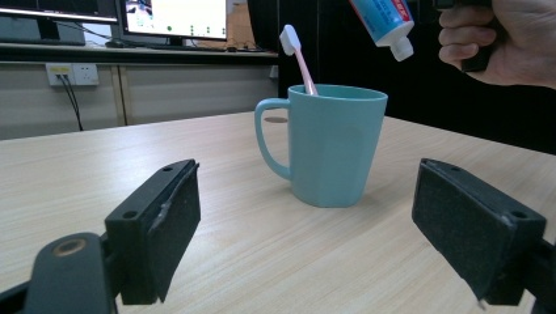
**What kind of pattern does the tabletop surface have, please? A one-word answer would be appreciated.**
Woodgrain

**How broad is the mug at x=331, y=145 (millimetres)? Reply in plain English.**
The mug at x=331, y=145 is approximately 107 mm in width.

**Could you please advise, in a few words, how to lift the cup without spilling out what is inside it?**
Keep it upright and lift gently.

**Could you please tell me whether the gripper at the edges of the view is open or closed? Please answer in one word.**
Open

